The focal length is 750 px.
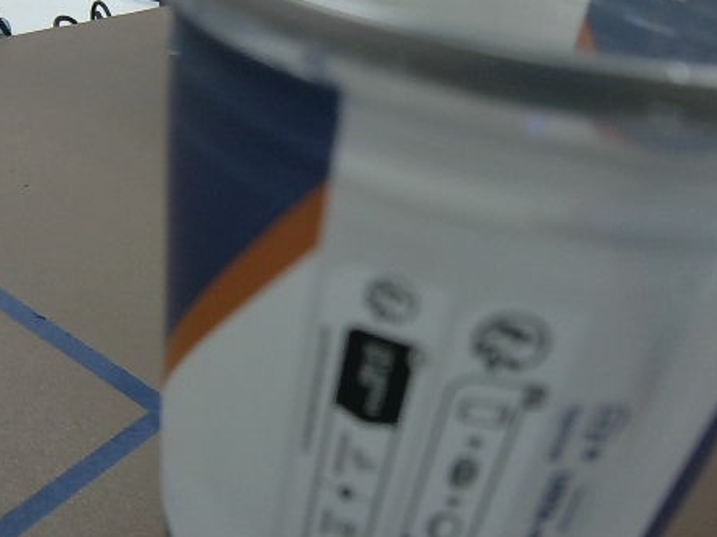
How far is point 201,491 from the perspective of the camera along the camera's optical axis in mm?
108

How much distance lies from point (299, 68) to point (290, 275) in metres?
0.037

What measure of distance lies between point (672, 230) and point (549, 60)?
25 mm

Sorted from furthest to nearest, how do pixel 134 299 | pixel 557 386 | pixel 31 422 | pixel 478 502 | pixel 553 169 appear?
pixel 134 299, pixel 31 422, pixel 557 386, pixel 478 502, pixel 553 169

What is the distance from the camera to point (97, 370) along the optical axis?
0.310 meters

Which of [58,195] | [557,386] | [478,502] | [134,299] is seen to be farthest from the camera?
[58,195]

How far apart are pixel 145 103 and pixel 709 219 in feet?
1.662

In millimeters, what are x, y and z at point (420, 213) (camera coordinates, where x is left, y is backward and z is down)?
(-7, -82, -6)

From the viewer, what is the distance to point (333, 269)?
0.279 feet

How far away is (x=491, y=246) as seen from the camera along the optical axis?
0.271ft

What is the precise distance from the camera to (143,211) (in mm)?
419

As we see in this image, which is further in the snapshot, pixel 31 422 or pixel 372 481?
pixel 31 422

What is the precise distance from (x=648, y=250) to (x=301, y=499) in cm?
5.3

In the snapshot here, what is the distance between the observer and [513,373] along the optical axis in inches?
3.62

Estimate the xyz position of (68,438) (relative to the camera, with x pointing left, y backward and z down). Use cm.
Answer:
(11.1, -27.9, 6.5)

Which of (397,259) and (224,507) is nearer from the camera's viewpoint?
(397,259)

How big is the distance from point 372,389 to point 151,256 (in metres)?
0.315

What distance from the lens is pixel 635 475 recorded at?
0.149 meters

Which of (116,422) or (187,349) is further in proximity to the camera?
(116,422)

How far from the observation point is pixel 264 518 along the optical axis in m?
0.102

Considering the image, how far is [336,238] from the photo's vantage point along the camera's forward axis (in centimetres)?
8.4

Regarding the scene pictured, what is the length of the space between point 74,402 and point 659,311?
0.255m

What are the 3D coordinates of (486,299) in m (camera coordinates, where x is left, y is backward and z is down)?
(-0.015, -0.086, 0.004)
